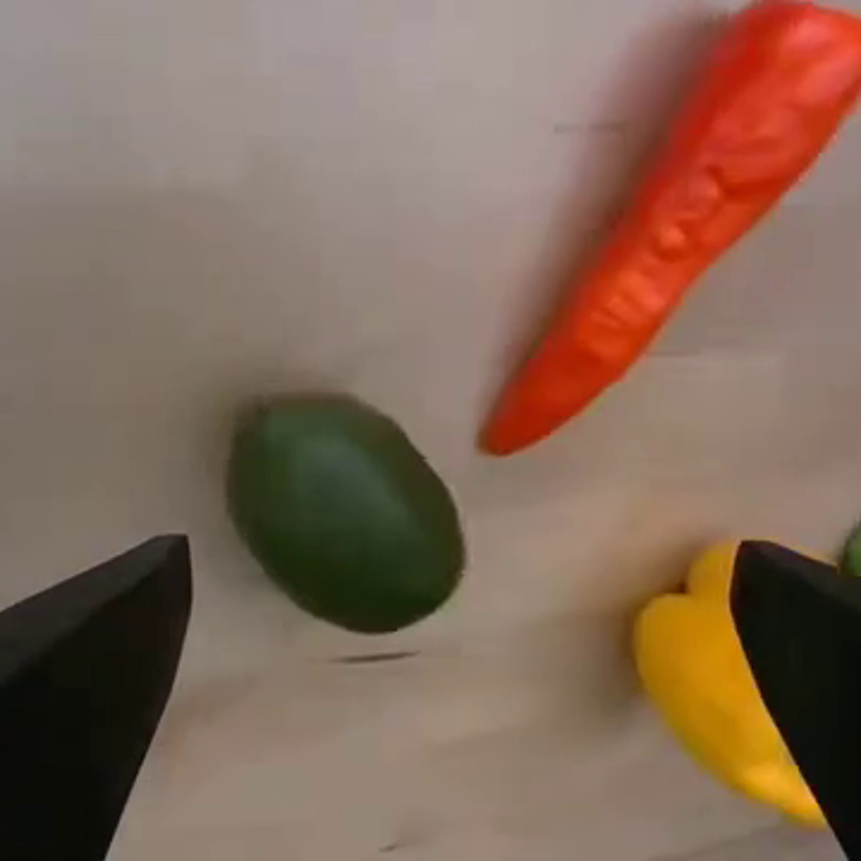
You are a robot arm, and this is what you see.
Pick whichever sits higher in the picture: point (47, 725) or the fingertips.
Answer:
the fingertips
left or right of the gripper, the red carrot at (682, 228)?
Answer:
right
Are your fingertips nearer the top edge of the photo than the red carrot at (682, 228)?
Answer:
no
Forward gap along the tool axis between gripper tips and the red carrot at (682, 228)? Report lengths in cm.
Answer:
11.8
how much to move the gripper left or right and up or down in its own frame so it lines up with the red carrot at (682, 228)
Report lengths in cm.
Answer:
7.5 to the right / 3.8 up
